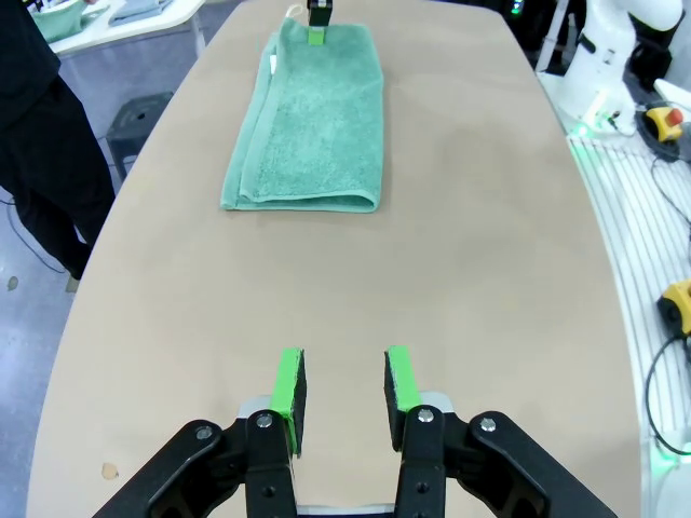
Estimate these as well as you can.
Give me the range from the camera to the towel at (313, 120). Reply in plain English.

The scene depth at the towel at (313, 120) is 48.7 cm.

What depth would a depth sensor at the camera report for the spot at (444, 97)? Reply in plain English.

In this image, the depth of the spot at (444, 97) is roughly 52.3 cm.

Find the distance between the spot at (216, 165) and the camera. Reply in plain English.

From the viewpoint of this photo, the spot at (216, 165) is 45.7 cm away.

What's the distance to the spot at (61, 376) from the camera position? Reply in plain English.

From where the picture was taken, the spot at (61, 376) is about 32.0 cm away.

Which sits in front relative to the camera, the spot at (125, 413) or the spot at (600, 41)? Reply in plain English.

Comparing the spot at (125, 413) and the spot at (600, 41), the smaller distance from the camera belongs to the spot at (125, 413).

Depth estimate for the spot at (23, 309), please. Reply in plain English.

The range from the camera to the spot at (23, 309) is 132.6 cm.

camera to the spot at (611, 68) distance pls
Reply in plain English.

The distance between the lens and the spot at (611, 68) is 58.4 cm.

